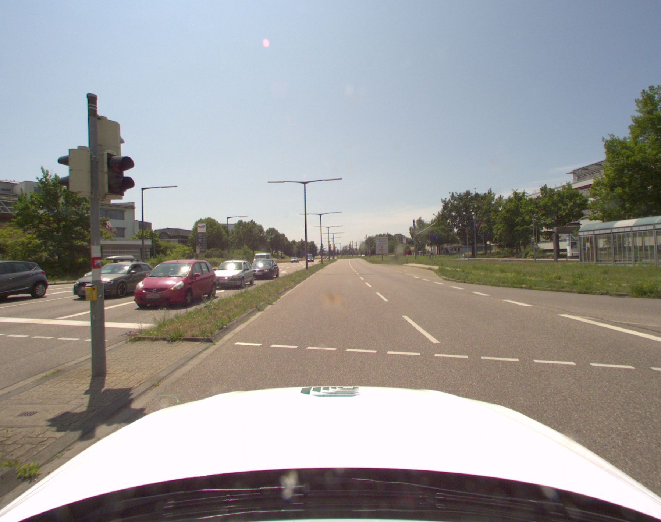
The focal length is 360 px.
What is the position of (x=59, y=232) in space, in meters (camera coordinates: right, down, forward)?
(-24.68, -2.53, 31.96)

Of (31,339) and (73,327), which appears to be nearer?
(31,339)

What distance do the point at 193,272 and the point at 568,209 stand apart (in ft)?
161

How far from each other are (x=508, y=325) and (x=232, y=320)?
6.07 metres

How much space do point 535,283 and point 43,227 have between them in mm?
43743

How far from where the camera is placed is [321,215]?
6132cm

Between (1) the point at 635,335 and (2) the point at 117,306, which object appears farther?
(2) the point at 117,306

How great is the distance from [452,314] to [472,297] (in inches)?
175

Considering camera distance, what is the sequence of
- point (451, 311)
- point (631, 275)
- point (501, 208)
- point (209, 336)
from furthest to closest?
1. point (501, 208)
2. point (631, 275)
3. point (451, 311)
4. point (209, 336)

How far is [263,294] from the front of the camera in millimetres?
12807

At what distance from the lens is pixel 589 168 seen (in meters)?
59.8

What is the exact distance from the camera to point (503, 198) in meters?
69.2

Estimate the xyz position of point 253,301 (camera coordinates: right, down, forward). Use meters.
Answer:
(-2.35, 1.23, 10.92)

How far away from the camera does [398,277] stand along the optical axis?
84.7 feet

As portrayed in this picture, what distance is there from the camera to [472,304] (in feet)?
36.4

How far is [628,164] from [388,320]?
36.4 metres

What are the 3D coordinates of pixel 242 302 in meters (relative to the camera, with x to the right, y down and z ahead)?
(-2.62, 1.23, 10.63)

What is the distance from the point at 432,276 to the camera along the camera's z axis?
26256 millimetres

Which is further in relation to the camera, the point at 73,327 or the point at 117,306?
the point at 117,306

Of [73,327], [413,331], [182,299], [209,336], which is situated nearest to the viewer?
[209,336]

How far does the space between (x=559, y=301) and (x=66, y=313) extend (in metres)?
14.9

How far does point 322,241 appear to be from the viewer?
61.4 metres

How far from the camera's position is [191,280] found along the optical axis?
470 inches
